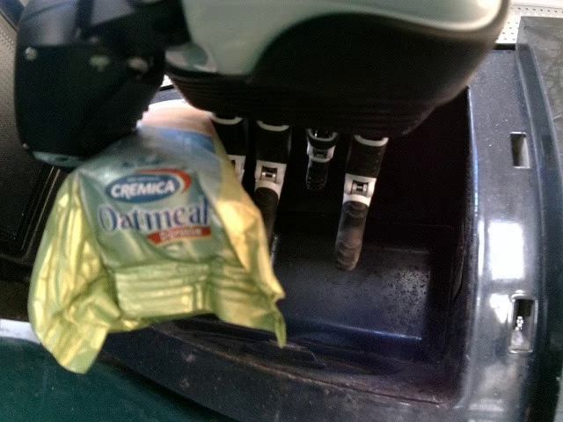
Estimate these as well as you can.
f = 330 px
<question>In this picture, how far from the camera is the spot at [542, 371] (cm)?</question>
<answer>10.5 centimeters.</answer>
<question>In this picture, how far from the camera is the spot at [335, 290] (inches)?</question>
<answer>18.5 inches.</answer>
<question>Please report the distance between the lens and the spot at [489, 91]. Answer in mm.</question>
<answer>179 millimeters.</answer>
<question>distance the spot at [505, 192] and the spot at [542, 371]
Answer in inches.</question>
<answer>3.5 inches.</answer>
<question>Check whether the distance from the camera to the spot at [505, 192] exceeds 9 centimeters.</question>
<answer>Yes.</answer>
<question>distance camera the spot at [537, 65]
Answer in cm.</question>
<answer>14.0 centimeters.</answer>
